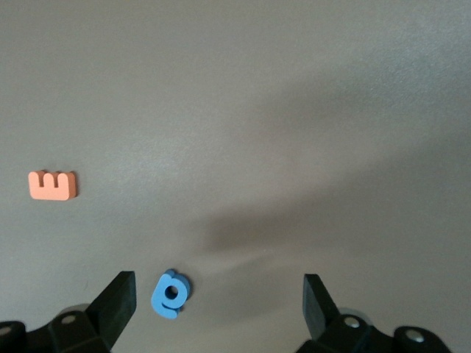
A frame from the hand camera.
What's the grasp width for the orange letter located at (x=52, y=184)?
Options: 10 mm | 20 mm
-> 20 mm
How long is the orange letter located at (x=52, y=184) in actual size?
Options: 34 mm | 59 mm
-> 34 mm
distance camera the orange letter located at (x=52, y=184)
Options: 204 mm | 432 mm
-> 204 mm
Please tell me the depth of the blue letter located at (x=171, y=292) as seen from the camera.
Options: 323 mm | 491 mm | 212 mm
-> 212 mm
